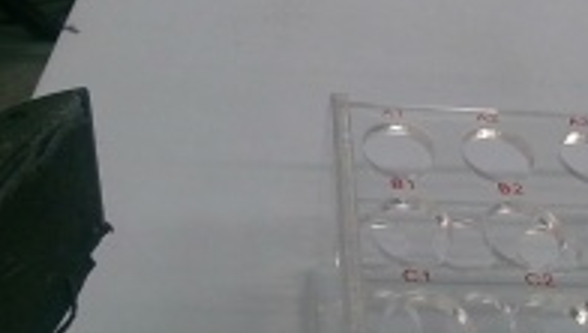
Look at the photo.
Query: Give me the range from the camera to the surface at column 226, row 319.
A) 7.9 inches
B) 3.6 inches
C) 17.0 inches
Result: A)
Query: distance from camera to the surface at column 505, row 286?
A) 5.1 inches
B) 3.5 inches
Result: A)
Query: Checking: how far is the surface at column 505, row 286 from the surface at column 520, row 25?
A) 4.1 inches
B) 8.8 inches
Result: B)
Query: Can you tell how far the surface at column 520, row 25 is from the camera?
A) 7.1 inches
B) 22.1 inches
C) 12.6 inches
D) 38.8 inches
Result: C)
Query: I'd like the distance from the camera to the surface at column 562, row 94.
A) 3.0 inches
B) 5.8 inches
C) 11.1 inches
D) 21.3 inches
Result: C)
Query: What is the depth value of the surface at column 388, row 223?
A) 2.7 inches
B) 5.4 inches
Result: B)
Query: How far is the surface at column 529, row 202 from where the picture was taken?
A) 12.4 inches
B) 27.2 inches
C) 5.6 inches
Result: C)
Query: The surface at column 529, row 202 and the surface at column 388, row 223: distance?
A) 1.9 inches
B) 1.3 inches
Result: B)
